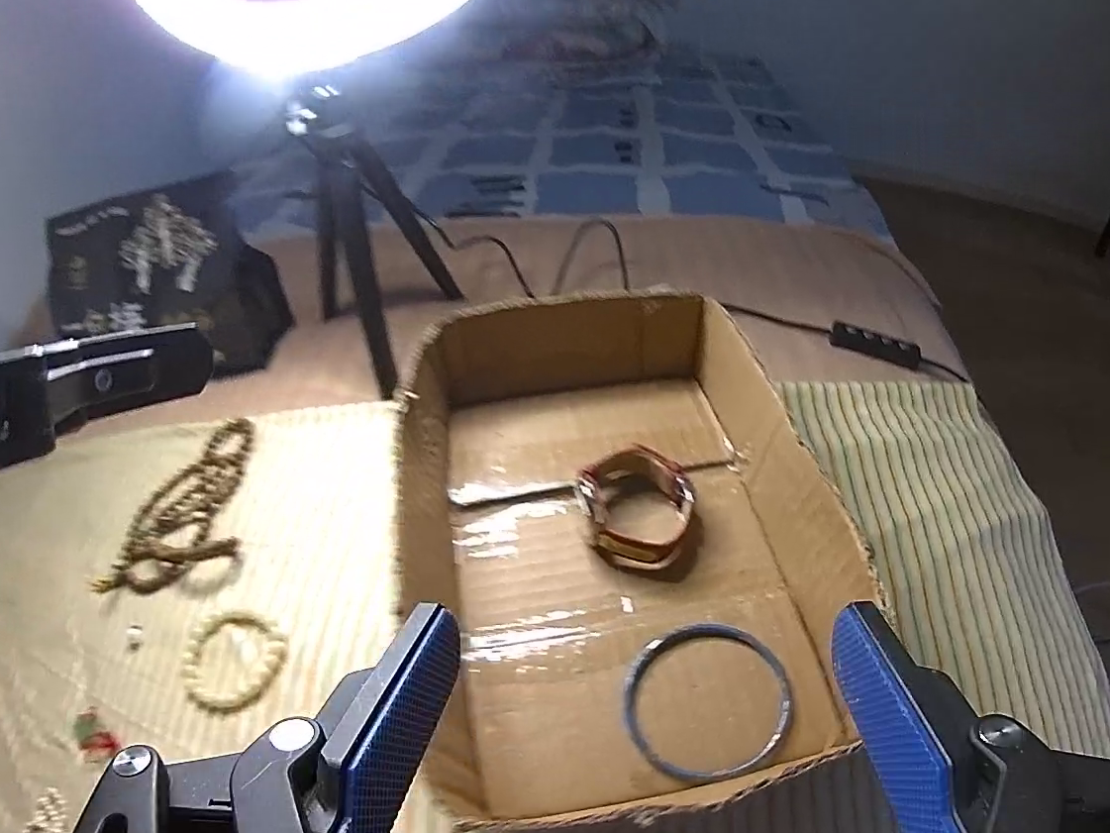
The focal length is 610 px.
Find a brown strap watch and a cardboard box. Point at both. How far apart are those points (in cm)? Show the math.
Brown strap watch: pixel (634, 464), depth: about 31.1 cm
Cardboard box: pixel (523, 396), depth: about 36.3 cm
Offset in the image plane: about 7.8 cm
Depth offset = 36.3 - 31.1 = 5.2 cm
Total distance = sqrt(offset in the image plane^2 + depth offset^2) = sqrt(7.8^2 + 5.2^2) = 9.4 cm
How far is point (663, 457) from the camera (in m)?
0.308
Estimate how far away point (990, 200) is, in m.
1.553
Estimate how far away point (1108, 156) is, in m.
1.353
